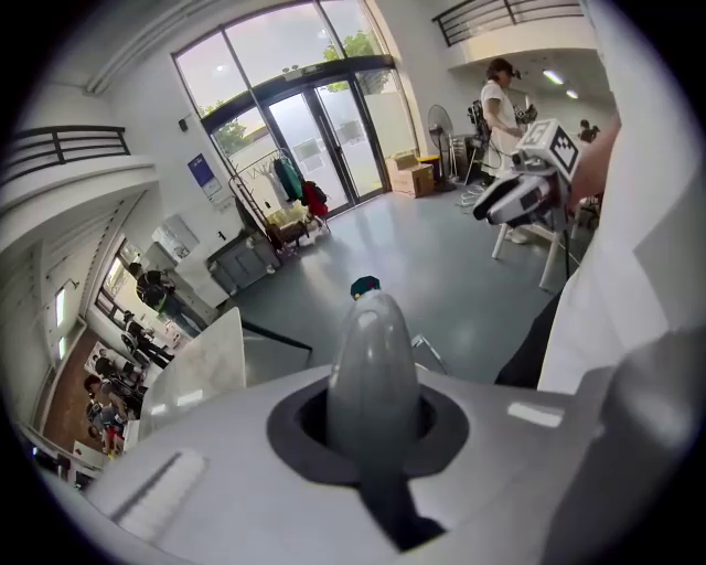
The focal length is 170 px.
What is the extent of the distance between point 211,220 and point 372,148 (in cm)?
294.9

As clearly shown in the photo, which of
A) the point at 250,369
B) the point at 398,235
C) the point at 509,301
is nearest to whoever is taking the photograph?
the point at 509,301

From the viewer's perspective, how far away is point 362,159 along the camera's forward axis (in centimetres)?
259.1

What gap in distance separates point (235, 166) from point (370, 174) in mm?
2310

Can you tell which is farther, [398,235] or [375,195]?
[375,195]

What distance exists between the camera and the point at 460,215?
1.740 metres

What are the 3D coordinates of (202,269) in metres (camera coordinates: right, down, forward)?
(-2.347, -0.170, 2.057)

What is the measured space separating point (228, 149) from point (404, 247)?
2.977 meters

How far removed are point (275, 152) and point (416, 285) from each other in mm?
2636

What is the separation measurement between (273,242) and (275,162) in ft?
3.909

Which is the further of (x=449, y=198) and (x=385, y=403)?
(x=449, y=198)

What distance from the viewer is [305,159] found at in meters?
2.334

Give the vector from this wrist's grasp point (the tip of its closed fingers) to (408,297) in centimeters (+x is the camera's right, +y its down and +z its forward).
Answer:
(42.1, 7.7, 115.5)

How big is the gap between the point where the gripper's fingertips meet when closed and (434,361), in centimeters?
99.3

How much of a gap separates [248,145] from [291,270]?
2.123 m

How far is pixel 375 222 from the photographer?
2323 mm

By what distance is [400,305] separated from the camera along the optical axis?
124.3cm

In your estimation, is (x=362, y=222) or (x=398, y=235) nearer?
(x=398, y=235)

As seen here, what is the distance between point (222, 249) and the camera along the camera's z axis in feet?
6.868

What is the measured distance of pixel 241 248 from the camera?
2.156 meters

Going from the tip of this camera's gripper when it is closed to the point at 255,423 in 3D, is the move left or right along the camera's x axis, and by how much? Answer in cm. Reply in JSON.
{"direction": "left", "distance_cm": 5.8}

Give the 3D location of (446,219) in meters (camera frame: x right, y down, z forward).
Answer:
(1.107, -0.743, 1.788)

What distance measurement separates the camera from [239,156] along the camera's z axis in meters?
1.924

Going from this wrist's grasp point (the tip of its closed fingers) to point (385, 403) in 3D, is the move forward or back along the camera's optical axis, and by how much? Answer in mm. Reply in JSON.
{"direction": "back", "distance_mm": 43}

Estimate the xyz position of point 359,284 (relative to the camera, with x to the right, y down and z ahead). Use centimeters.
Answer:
(3.7, 2.5, 121.7)

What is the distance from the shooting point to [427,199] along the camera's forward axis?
90.63 inches

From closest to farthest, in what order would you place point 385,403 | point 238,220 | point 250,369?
point 385,403 < point 250,369 < point 238,220
